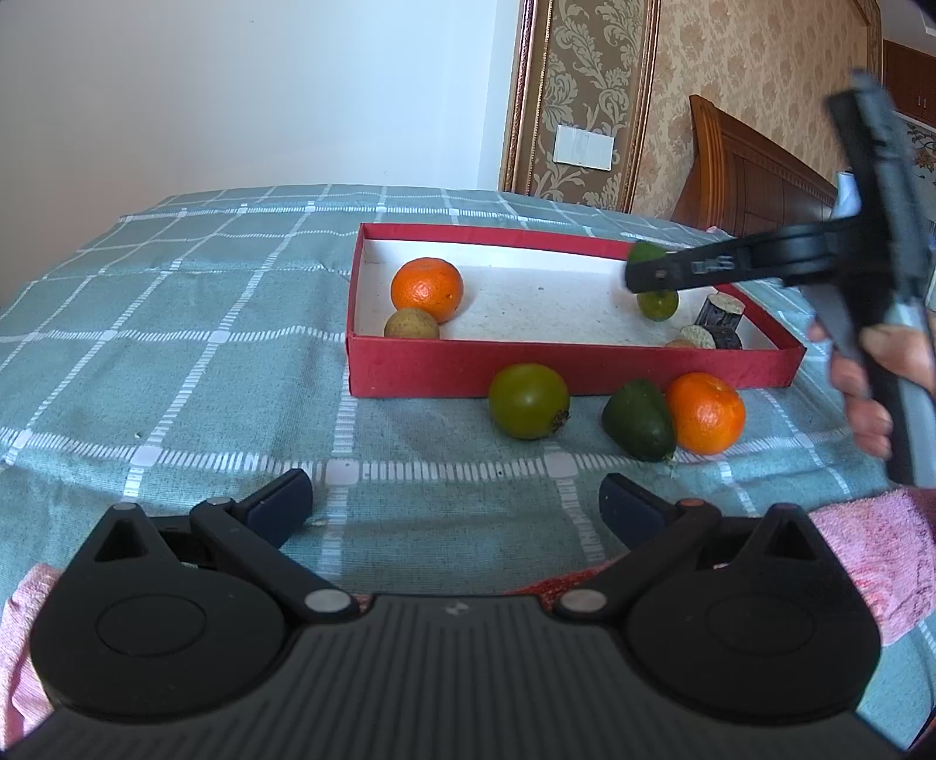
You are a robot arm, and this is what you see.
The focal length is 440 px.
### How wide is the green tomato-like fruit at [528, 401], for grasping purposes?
around 3.5 centimeters

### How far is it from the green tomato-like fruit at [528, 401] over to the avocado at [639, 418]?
around 5.1 centimeters

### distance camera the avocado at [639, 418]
around 17.9 centimeters

